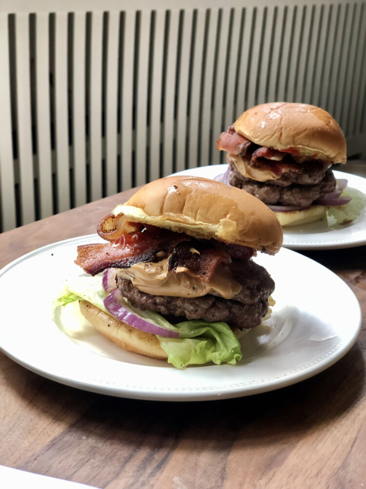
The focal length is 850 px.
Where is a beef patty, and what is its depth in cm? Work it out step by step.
Position in the image: (213, 304)
Edge pixels: (132, 304), (268, 297)
Size in the image = sqrt((268 - 132)**2 + (304 - 297)**2) = 136 px
True size ~ 8.4 cm
Depth = focal length * true size / size in the image = 850 * 8.4 / 136 = 52.5 cm
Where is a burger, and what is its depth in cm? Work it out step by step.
Position in the image: (179, 270)
Edge pixels: (84, 315), (277, 223)
Size in the image = sqrt((277 - 84)**2 + (315 - 223)**2) = 214 px
True size ~ 13.1 cm
Depth = focal length * true size / size in the image = 850 * 13.1 / 214 = 52.0 cm
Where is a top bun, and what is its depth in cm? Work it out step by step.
Position in the image: (205, 212)
Edge pixels: (117, 206), (281, 228)
Size in the image = sqrt((281 - 117)**2 + (228 - 206)**2) = 165 px
True size ~ 9.9 cm
Depth = focal length * true size / size in the image = 850 * 9.9 / 165 = 51.0 cm
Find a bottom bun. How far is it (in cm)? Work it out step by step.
Position in the image: (123, 332)
Edge pixels: (79, 304), (167, 358)
Size in the image = sqrt((167 - 79)**2 + (358 - 304)**2) = 103 px
True size ~ 6.3 cm
Depth = focal length * true size / size in the image = 850 * 6.3 / 103 = 52.0 cm
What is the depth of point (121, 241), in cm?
54.2
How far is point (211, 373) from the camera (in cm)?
47.6
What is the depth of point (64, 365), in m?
0.469
